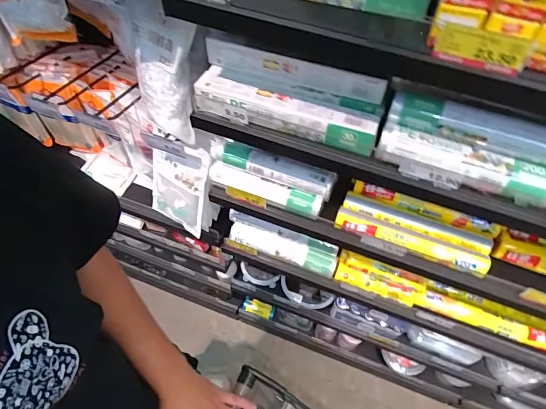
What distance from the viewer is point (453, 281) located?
2.316 ft

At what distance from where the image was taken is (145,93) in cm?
73.2

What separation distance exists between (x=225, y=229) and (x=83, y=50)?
25.54 inches

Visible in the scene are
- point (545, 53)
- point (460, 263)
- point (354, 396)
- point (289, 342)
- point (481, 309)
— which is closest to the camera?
point (545, 53)

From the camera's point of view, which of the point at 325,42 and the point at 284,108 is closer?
the point at 325,42

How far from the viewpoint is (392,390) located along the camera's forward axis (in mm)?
1426

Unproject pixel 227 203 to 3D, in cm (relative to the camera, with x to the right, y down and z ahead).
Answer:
(-10.1, -0.2, 81.0)

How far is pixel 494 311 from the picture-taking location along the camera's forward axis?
0.88m

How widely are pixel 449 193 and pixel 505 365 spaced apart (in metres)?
0.78

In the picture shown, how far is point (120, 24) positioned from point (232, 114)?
39.3cm

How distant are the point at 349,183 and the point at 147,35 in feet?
1.66

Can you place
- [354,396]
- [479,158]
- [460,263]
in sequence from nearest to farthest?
[479,158] → [460,263] → [354,396]

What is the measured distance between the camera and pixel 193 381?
1.836ft

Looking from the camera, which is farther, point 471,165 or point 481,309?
point 481,309

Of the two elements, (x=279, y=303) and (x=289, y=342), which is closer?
(x=279, y=303)

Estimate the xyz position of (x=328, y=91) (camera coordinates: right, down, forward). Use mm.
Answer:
(95, -192, 598)

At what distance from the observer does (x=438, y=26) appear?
1.284 feet

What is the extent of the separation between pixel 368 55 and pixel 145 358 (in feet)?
1.69

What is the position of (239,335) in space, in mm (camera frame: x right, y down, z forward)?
(-143, 569, 1548)

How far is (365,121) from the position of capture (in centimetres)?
56.0

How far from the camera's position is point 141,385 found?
1.734 feet

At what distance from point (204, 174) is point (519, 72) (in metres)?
0.60

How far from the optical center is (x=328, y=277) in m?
0.94
